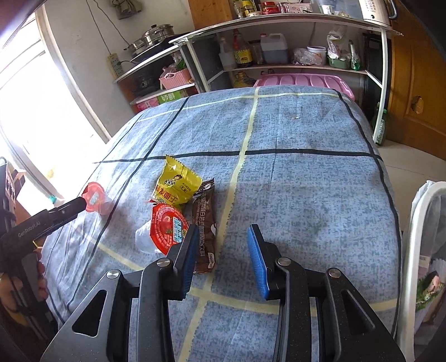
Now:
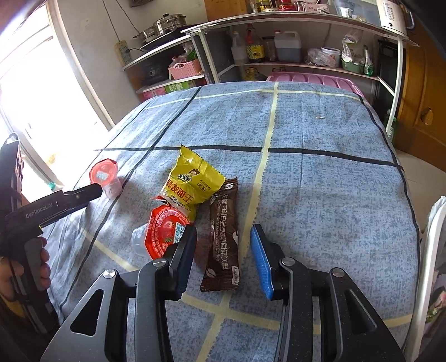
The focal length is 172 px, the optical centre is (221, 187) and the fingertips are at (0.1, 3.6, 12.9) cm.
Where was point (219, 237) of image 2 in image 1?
[198, 229]
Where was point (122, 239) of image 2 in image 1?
[122, 239]
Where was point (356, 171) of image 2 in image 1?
[327, 164]
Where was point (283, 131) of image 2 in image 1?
[259, 134]
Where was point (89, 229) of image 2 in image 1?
[92, 234]
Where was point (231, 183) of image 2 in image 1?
[209, 183]
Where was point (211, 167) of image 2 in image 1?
[190, 172]
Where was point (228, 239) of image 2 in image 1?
[206, 231]
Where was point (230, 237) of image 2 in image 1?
[208, 230]
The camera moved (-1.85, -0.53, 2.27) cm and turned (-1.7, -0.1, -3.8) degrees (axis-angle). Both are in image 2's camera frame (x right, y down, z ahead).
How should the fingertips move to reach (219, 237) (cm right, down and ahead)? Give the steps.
Same point in image 1: (198, 229)
Lens distortion: small
Without the rotation = (198, 229) rotated by (1.7, 0.1, 3.8) degrees = (196, 222)
Disparity in x = 196 − 219 = -23 px
Pixels from centre = 196 − 221 = -25 px
Depth = (focal length × move right − pixels from centre × move ahead) ÷ disparity = (172 × (-1.85) − (-25) × 2.27) ÷ (-23) = (-318.2 − (-56.75)) ÷ (-23) = -261.45 ÷ (-23) = 11.4 cm
Right of the camera = (x − centre x) × depth ÷ focal length = (219 − 221) × 11.4 ÷ 172 = -0.1 cm
Down from the camera = (y − centre y) × depth ÷ focal length = (237 − 187) × 11.4 ÷ 172 = 3.3 cm
From the fingertips = (right, down, depth) − fingertips = (-0.1, 3.3, 11.4) − (0.1, 3.6, 12.9) = (-0.2, -0.3, -1.5) cm
If I closed now, would that point be between the fingertips? yes
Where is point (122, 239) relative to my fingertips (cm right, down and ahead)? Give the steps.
Same point in image 1: (122, 239)
Lens distortion: large, but it mostly cancels out here
Without the rotation = (122, 239) rotated by (1.7, 0.1, 3.8) degrees = (120, 227)
Disparity in y = 227 − 239 = -12 px
Pixels from centre = 227 − 187 = 40 px
Depth = (focal length × move down − pixels from centre × move ahead) ÷ disparity = (172 × (-0.53) − 40 × 2.27) ÷ (-12) = (-91.16 − 90.8) ÷ (-12) = -181.96 ÷ (-12) = 15.2 cm
Right of the camera ≈ -10.4 cm
Down from the camera ≈ 5.4 cm
From the fingertips = (right, down, depth) − fingertips = (-10.4, 5.4, 15.2) − (0.1, 3.6, 12.9) = (-10.5, 1.8, 2.3) cm
If I closed now, would that point be between the fingertips? no
